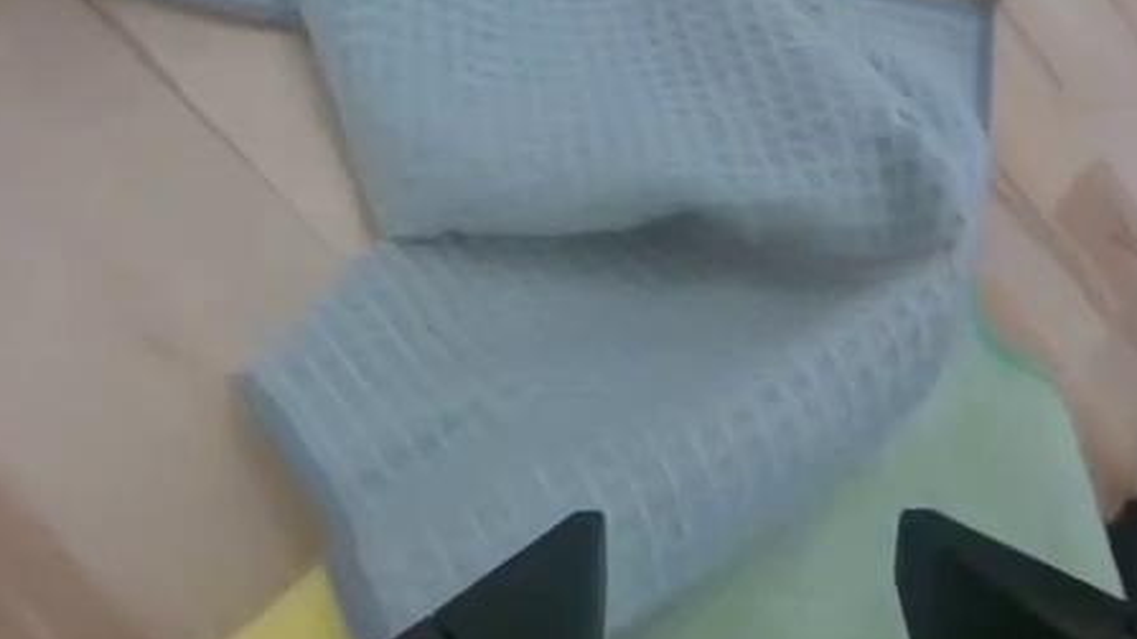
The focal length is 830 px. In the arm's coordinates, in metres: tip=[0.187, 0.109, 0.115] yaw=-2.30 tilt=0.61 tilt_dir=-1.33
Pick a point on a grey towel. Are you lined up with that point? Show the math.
Grey towel: at (621, 314)
Spot straight below the gripper: (538, 518)
Offset right in the image ≈ 0.019 m
Offset up in the image ≈ 0.058 m
Image right, in the arm's axes = (cos(yaw), sin(yaw)) = (cos(-2.30), sin(-2.30)) = (-0.666, -0.746)
Image up, in the arm's axes = (-sin(yaw), cos(yaw)) = (0.746, -0.666)
Move = offset right × image right + offset up × image up = 0.019 × (-0.666, -0.746) + 0.058 × (0.746, -0.666) = (0.031, -0.053) m
Goal = tip + move = (0.187, 0.109) + (0.031, -0.053) = (0.218, 0.056) m
Distance to move = √(0.031² + (-0.053)²) = 0.061 m
Lined up (within 0.02 m)? 0.061 ≥ 0.02, so no
